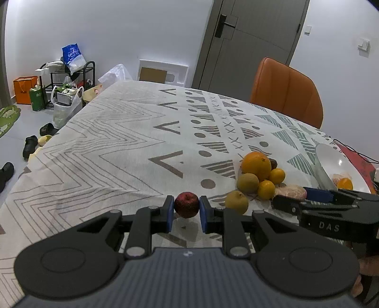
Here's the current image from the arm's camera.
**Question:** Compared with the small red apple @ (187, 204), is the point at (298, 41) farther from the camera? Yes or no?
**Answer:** yes

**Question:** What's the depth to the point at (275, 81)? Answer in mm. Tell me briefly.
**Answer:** The point at (275, 81) lies at roughly 657 mm from the camera.

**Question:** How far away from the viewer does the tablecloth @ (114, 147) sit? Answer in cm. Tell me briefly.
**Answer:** The estimated depth of the tablecloth @ (114, 147) from the camera is 22.1 cm.

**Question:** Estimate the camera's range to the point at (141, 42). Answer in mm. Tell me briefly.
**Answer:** The point at (141, 42) is at a depth of 1311 mm.

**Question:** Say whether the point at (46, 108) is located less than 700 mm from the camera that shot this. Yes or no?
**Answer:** no

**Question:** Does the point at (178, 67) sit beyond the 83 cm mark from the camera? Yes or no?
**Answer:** yes

